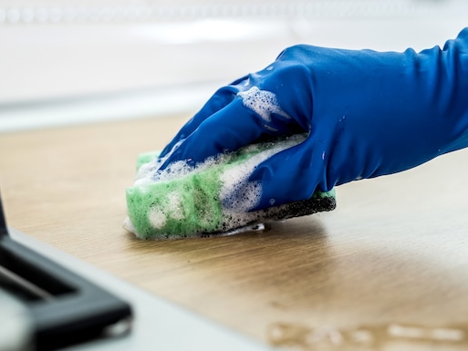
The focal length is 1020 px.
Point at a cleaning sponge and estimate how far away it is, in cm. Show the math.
Pixel: (208, 195)
Edge pixels: (128, 204), (332, 190)
Apparent size = √((332 - 128)² + (204 - 190)²) = 204 px
True size ≈ 10.5 cm
Depth = focal length · true size / apparent size = 1020 · 10.5 / 204 = 52.5 cm
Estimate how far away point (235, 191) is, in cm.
51.7
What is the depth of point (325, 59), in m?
0.513
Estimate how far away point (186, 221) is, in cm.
51.9
